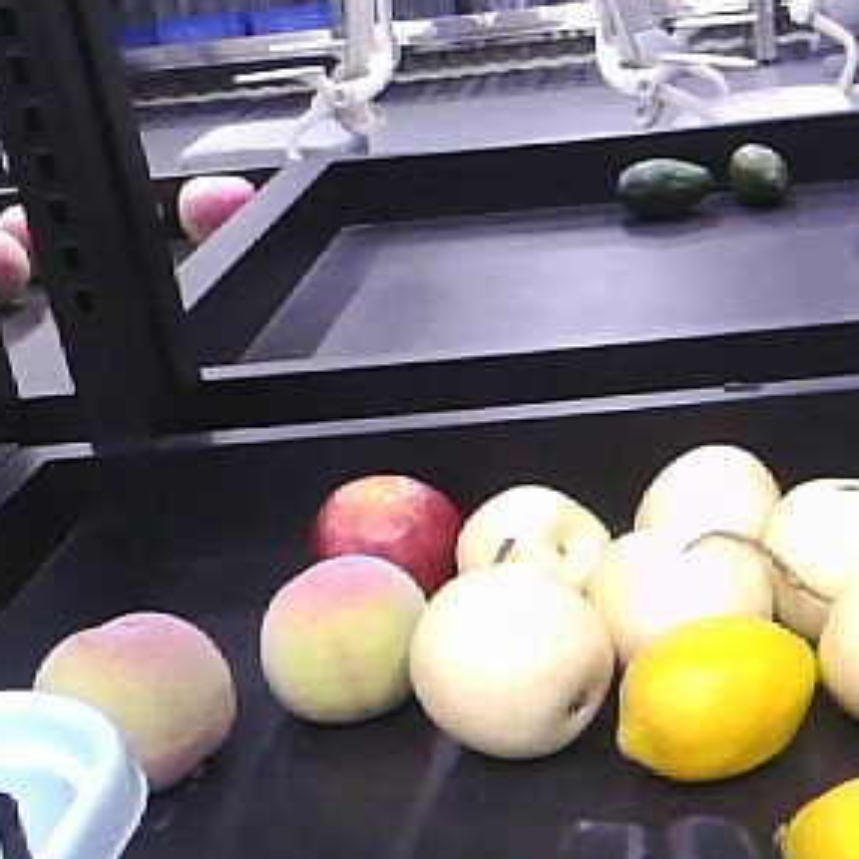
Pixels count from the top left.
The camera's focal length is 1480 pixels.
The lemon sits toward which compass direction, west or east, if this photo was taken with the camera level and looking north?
east

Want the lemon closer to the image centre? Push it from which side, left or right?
right

